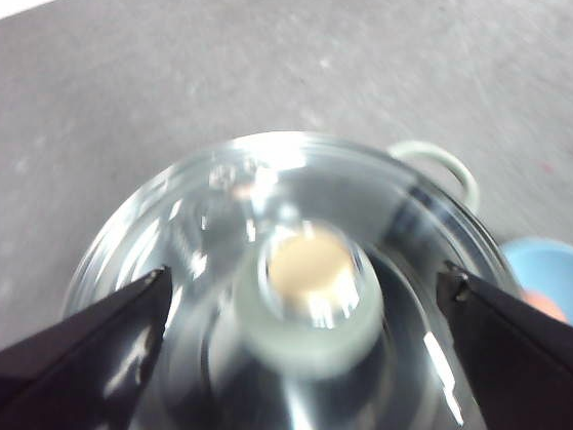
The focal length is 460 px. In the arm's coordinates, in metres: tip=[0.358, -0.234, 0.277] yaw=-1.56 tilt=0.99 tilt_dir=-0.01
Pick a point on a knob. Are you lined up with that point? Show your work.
Knob: pixel (310, 291)
Spot straight below the gripper: (301, 365)
Gap right in the image ≈ 0.003 m
Gap up in the image ≈ 0.023 m
Image right, in the arm's axes = (cos(yaw), sin(yaw)) = (cos(-1.56), sin(-1.56)) = (0.011, -1.000)
Image up, in the arm's axes = (-sin(yaw), cos(yaw)) = (1.000, 0.011)
Move = gap right · image right + gap up · image up = 0.003 · (0.011, -1.000) + 0.023 · (1.000, 0.011) = (0.023, -0.003) m
Goal = tip + move = (0.358, -0.234) + (0.023, -0.003) = (0.381, -0.237) m
Length of the move = √(0.023² + (-0.003)²) = 0.023 m
Lined up (within 0.02 m)? 0.023 ≥ 0.02, so no
